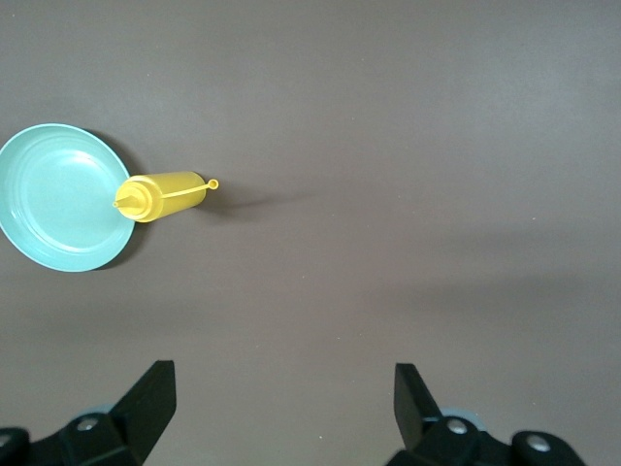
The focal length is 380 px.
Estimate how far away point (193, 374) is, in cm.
57.0
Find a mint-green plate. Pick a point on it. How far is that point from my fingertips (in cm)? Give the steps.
Where the fingertips would meet: pixel (288, 371), depth ≈ 16.4 cm
Mint-green plate: pixel (61, 177), depth ≈ 51.2 cm
Forward = object depth - fingertip depth = 51.2 - 16.4 = 34.8 cm
Right of the fingertips ≈ -33.5 cm
Down from the fingertips ≈ -13.9 cm
Straight-line distance = √(forward² + right² + down²) = √(34.8² + (-33.5)² + (-13.9)²) = 50.3 cm
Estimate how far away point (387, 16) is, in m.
0.460
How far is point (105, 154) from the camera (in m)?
0.493
